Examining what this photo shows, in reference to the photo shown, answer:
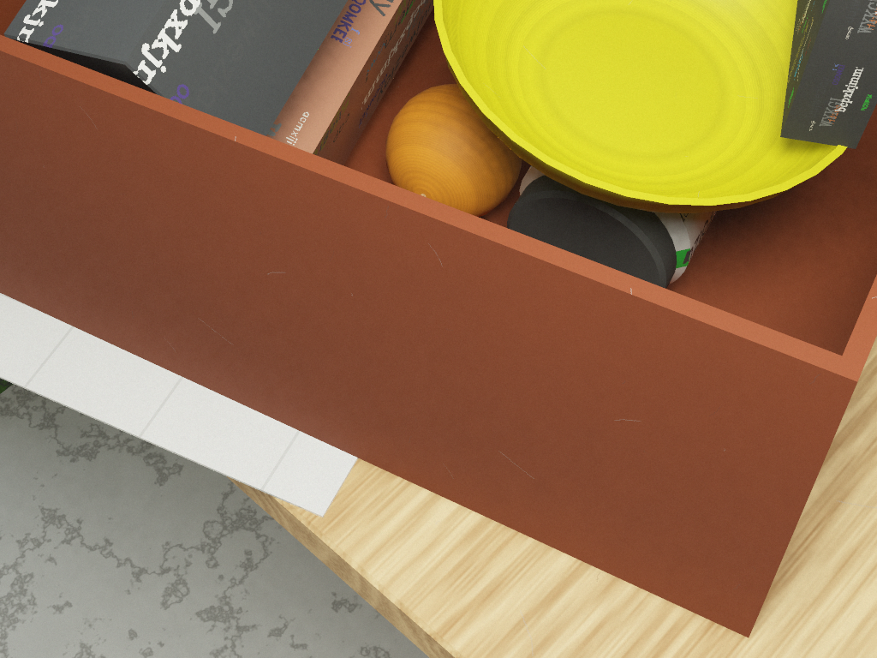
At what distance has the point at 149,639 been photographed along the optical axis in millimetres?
1159

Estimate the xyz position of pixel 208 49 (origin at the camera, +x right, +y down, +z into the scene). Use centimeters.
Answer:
(-7.7, -9.3, 42.1)

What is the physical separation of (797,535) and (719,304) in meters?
0.110

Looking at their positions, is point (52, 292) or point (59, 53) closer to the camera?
point (59, 53)

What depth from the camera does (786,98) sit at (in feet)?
1.520

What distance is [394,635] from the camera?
1.154 metres

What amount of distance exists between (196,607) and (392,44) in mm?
758

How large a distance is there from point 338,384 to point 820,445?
0.187 metres

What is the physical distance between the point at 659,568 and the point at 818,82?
0.588 feet

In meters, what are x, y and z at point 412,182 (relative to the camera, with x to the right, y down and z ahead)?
(-0.011, -0.064, 0.548)

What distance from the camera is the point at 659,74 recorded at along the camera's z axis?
51.3 centimetres

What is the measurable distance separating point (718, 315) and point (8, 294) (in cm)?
35.2

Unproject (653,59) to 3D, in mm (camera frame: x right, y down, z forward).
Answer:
(88, -110, 517)

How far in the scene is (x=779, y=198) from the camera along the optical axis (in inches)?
22.92

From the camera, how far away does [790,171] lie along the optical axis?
47.0cm

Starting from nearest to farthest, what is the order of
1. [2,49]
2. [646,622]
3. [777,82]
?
[2,49] < [646,622] < [777,82]

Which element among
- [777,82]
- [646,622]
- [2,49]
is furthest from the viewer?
[777,82]

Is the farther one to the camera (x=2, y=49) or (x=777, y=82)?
(x=777, y=82)

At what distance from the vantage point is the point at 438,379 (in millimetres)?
432

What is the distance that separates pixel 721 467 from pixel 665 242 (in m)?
0.134

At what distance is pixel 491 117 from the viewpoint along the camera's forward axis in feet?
1.456

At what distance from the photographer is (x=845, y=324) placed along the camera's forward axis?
539mm

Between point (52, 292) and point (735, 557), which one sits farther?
point (52, 292)
